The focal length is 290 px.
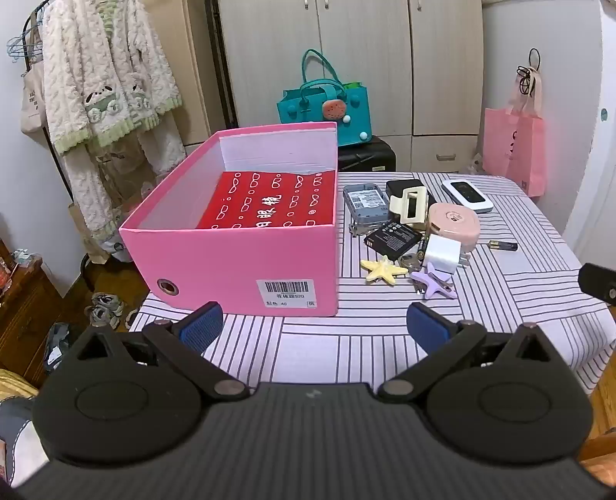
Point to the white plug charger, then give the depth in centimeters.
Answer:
(442, 254), 29.9 centimeters

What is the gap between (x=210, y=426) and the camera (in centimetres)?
4.7

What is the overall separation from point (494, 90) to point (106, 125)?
1.48 metres

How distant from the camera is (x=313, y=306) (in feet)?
0.86

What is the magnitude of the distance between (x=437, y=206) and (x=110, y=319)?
1331mm

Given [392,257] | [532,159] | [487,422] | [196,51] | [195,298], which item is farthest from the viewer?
[196,51]

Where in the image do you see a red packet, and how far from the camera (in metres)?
[270, 202], 0.421 metres

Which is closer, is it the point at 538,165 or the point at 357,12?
the point at 538,165

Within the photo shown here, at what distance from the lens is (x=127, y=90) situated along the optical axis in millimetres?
759

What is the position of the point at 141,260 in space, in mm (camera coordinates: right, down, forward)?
(-169, 22, 249)

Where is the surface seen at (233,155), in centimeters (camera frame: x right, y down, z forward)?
(-13.7, -14.4, 47.2)

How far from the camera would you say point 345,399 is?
0.06 m

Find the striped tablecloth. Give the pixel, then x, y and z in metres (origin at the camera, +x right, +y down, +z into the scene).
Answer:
(385, 345), at (0.067, 0.097, 0.241)

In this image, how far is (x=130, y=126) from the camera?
0.78m

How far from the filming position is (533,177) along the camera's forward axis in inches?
27.46

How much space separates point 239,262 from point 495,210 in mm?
399

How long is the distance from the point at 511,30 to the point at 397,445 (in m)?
1.29

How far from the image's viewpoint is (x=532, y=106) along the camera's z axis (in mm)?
669

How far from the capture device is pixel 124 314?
3.570 ft

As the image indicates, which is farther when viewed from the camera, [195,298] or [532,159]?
[532,159]
